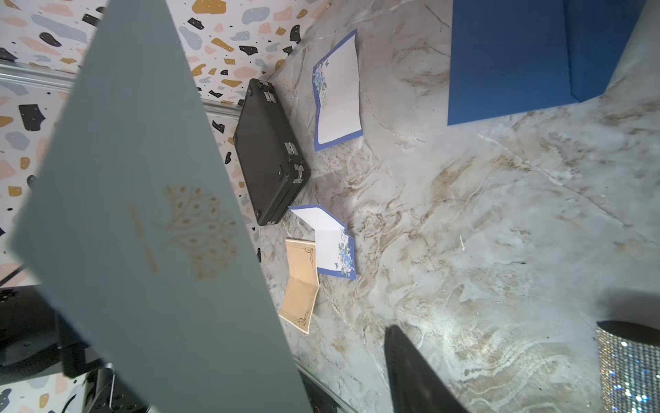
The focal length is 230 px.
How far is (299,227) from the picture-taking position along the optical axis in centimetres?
56.1

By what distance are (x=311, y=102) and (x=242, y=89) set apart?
33.7 centimetres

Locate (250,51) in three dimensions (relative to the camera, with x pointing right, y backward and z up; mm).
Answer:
(-178, -552, 341)

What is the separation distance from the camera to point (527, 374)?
0.239m

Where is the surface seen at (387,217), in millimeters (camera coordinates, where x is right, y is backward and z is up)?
(97, -362, -18)

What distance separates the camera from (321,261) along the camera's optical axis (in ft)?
1.624

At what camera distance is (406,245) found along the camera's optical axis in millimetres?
339

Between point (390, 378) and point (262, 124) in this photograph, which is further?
point (262, 124)

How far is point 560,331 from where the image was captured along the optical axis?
0.713 feet

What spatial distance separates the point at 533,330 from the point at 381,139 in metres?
0.278

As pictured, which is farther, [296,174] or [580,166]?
[296,174]

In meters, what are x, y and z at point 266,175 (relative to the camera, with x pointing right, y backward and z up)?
(-0.138, -0.545, 0.066)

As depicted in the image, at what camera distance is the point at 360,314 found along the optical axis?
0.419 meters

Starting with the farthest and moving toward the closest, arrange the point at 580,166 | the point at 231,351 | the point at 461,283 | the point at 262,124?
the point at 262,124 → the point at 461,283 → the point at 580,166 → the point at 231,351

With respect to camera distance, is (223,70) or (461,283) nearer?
(461,283)

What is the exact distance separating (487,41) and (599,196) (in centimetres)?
17.4

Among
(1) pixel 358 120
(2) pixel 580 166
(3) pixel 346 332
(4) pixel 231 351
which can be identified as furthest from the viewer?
(3) pixel 346 332

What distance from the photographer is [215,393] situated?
6.3 cm

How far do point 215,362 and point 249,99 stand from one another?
0.625m

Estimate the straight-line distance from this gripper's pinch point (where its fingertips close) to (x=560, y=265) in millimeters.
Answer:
249

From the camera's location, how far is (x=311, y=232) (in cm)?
52.7

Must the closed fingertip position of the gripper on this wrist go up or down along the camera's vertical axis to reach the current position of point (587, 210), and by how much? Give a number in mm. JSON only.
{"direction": "up", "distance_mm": 47}

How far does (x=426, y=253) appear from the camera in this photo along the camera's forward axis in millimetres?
316

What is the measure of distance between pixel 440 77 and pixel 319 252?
0.356 meters

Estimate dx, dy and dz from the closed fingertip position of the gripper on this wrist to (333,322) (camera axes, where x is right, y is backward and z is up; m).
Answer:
(0.017, -0.387, -0.178)

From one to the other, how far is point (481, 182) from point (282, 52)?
0.532 metres

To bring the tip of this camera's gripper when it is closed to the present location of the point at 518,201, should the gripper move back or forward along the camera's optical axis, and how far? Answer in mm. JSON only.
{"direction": "forward", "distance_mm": 141}
